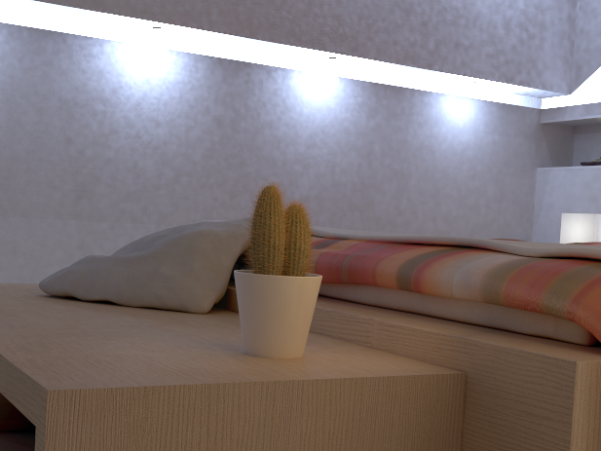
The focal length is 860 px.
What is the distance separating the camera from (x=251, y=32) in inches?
159

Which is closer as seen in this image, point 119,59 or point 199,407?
point 199,407

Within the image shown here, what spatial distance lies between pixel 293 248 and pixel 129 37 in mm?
2848

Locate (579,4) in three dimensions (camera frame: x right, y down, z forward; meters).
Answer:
(1.61, -1.28, 5.12)

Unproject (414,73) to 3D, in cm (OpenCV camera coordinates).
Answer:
(61, -82, 471)

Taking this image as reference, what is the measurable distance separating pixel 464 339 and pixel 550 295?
0.48 ft

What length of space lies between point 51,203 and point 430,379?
9.38ft

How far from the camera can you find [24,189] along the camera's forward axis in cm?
375

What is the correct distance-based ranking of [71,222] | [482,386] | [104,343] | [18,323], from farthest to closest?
[71,222], [18,323], [104,343], [482,386]

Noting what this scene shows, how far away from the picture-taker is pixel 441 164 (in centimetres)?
494

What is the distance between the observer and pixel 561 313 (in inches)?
50.7

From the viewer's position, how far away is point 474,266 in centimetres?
149

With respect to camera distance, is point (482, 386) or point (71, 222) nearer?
point (482, 386)

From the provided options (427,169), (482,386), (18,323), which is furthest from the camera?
(427,169)

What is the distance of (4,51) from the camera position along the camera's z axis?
3693 mm

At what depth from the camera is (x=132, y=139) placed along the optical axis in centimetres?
400

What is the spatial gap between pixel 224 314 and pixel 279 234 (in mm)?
638

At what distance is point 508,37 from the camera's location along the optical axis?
4.87 metres

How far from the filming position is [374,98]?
4.69 metres

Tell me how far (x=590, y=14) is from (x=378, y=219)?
1.73m

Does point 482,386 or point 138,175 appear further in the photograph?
point 138,175

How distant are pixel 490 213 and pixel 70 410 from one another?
4363 millimetres

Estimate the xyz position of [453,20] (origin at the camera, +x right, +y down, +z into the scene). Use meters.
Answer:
(0.81, -1.09, 4.66)
